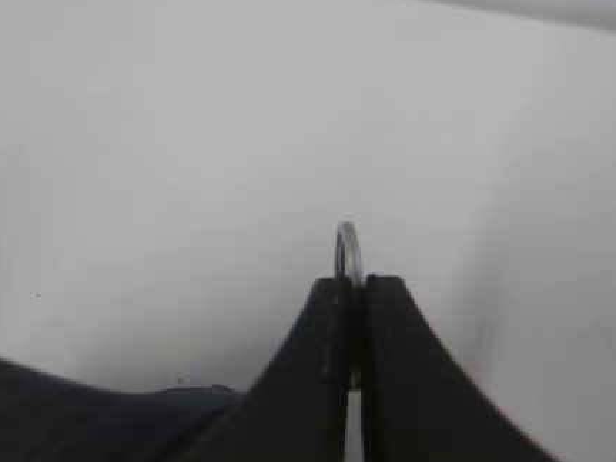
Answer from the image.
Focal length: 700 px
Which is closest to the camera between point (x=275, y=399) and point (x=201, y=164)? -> point (x=275, y=399)
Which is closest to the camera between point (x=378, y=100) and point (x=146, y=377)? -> point (x=146, y=377)
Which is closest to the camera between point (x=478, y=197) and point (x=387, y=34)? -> point (x=478, y=197)
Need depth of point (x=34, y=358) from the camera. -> 12.5 inches
